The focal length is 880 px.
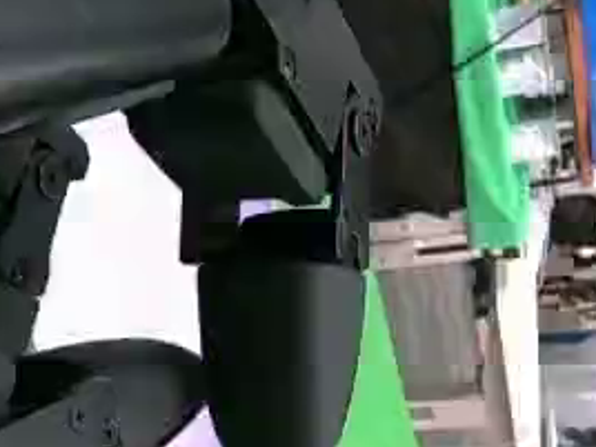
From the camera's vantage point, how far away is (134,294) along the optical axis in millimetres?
309

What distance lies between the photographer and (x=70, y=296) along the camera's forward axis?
0.269m

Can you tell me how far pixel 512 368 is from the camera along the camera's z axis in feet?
4.434

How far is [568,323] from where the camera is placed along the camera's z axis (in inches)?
225.62

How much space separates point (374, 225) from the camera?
116.9 centimetres

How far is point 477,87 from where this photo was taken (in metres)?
1.053

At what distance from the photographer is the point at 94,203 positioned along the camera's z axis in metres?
0.290

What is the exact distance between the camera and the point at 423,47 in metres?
1.036

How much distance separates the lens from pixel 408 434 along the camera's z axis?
74.4 centimetres
